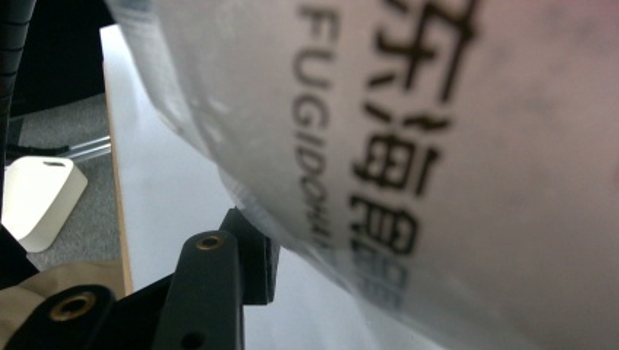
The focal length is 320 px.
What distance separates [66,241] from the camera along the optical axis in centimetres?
93.0

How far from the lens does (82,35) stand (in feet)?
2.898

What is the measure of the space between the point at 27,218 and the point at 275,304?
1051 mm

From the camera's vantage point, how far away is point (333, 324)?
0.466ft

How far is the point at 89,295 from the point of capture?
0.207 ft

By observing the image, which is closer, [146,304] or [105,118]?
[146,304]

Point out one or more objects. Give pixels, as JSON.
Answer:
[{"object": "printed bag", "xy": [440, 146]}]

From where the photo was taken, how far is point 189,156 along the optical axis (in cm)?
20.4

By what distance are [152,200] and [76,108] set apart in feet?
4.635

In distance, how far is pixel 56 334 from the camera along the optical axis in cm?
5.4

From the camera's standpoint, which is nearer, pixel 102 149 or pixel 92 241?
pixel 92 241

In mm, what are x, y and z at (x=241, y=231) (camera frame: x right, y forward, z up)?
(-18, 87, -16)

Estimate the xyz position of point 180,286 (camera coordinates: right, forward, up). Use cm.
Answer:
(-2.5, 6.2, -2.2)

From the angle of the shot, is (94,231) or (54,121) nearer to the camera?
(94,231)

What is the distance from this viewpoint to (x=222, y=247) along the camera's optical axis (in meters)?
0.076

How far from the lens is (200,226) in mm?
174

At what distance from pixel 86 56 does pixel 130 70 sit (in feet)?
2.972

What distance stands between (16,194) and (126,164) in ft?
3.366
